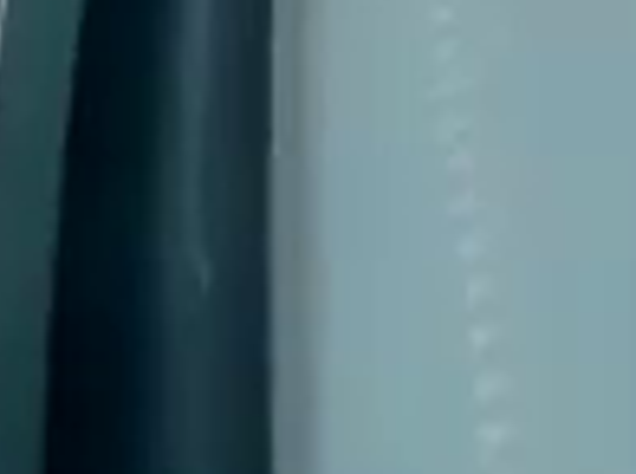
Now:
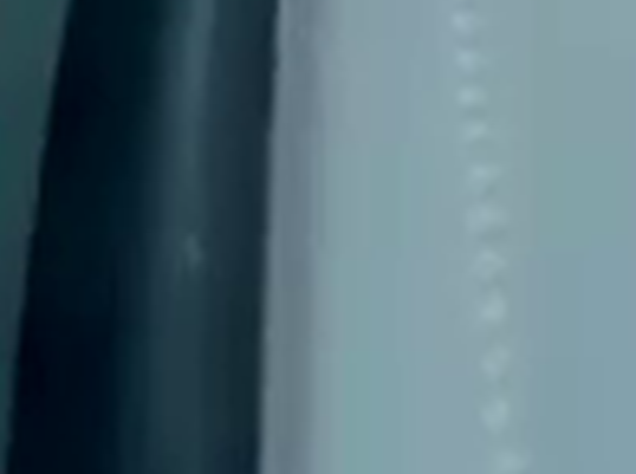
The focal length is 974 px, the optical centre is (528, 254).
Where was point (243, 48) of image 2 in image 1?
[244, 73]
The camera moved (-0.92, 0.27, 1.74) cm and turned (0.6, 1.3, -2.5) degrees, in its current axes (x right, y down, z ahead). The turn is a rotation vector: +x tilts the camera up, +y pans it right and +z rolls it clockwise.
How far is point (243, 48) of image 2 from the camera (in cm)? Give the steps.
Same point in image 1: (244, 73)
Lens distortion: too large to triangulate
Estimated depth ~ 27.2 cm
